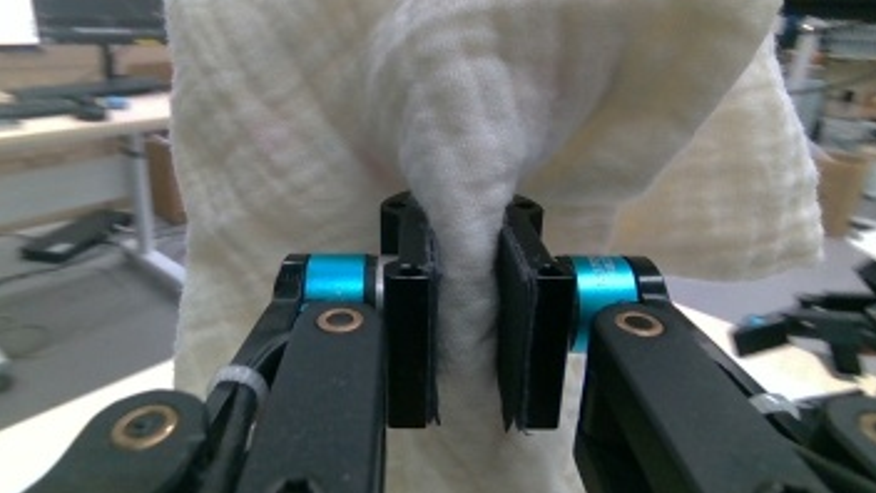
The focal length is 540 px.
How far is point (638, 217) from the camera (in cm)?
12.1
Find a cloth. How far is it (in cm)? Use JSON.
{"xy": [474, 110], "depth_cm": 9.2}
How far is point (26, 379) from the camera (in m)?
1.40
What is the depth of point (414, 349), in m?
0.08
